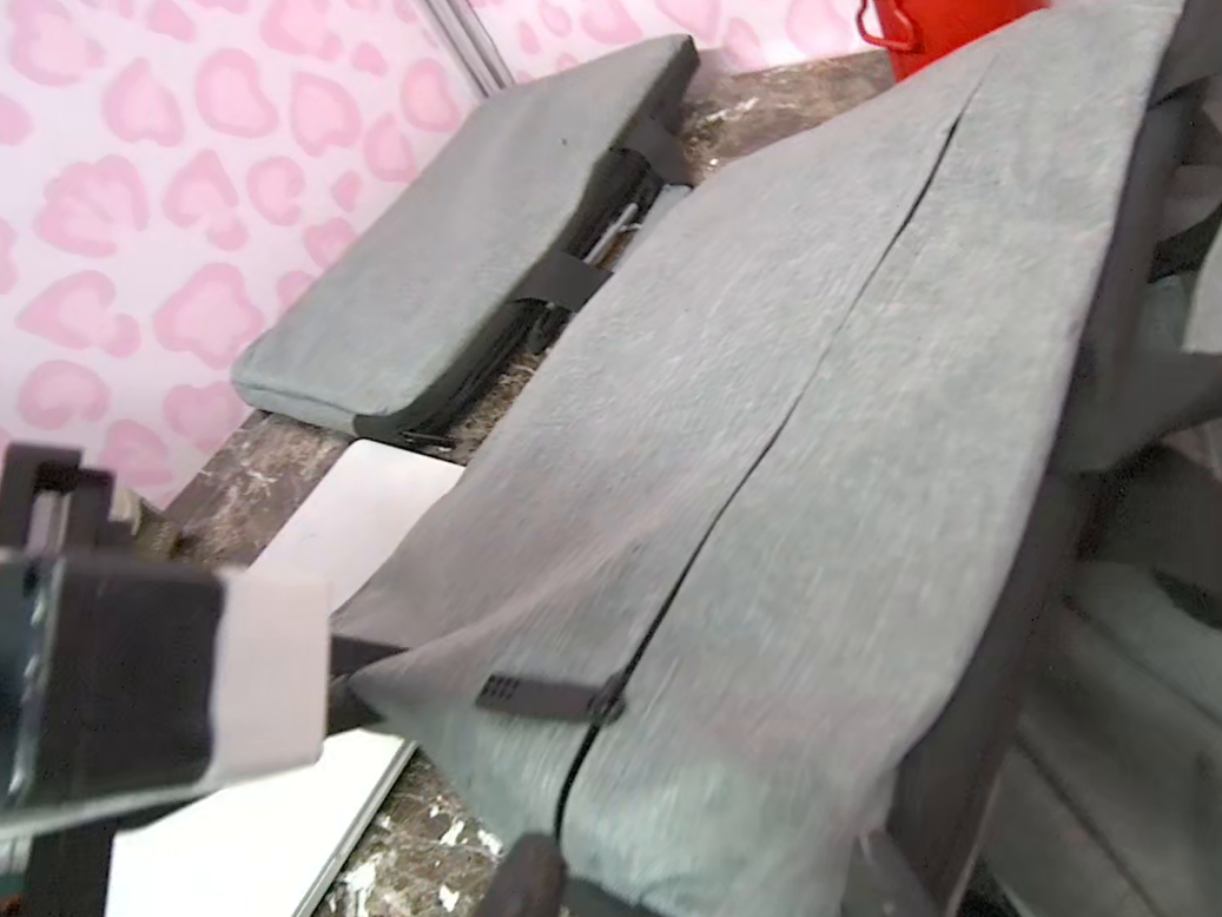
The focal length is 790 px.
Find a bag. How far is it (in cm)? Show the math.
Location: (398, 335)
Edges: (321, 425), (688, 39)
Size in the image = sqrt((688 - 321)^2 + (425 - 39)^2) = 533 px
Actual size ≈ 40.1 cm
Distance = focal length * actual size / size in the image = 790 * 40.1 / 533 = 59.4 cm
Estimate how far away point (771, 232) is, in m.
0.33
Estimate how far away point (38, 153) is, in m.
0.62
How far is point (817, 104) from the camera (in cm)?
58.1
